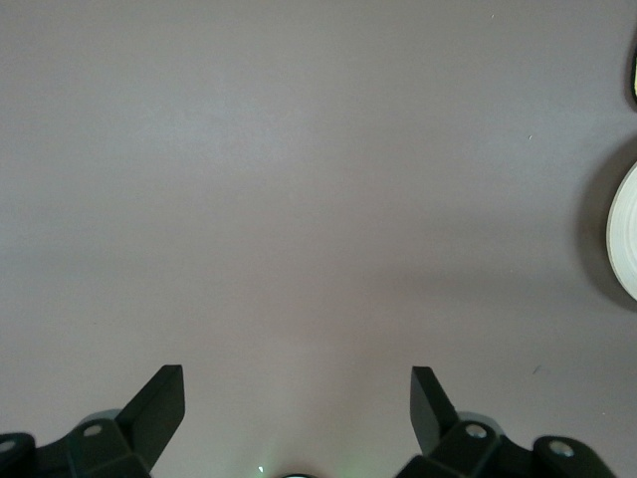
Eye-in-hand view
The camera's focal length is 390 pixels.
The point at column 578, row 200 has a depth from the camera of 23.1 inches.
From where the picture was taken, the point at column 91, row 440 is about 3.9 inches away.
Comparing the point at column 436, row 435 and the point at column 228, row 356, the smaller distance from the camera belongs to the point at column 436, row 435.
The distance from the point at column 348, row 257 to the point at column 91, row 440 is 21.1 inches.
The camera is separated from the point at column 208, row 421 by 27.6 inches.
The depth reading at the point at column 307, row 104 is 23.1 inches.
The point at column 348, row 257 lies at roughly 24.6 inches from the camera.
